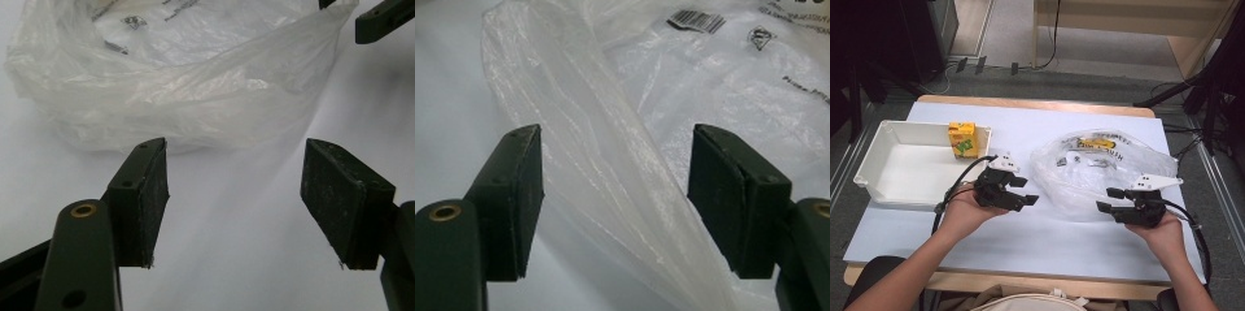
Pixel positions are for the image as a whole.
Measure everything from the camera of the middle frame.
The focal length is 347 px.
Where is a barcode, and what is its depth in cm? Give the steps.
Pixel: (697, 22)
Edge pixels: (670, 17), (722, 25)
Size in pixels = √((722 - 670)² + (25 - 17)²) = 53 px
Actual size ≈ 3.7 cm
Distance = focal length × actual size / size in pixels = 347 × 3.7 / 53 = 24.2 cm
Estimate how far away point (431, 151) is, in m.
0.21
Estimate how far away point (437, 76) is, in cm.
25.6
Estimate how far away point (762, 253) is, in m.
0.08
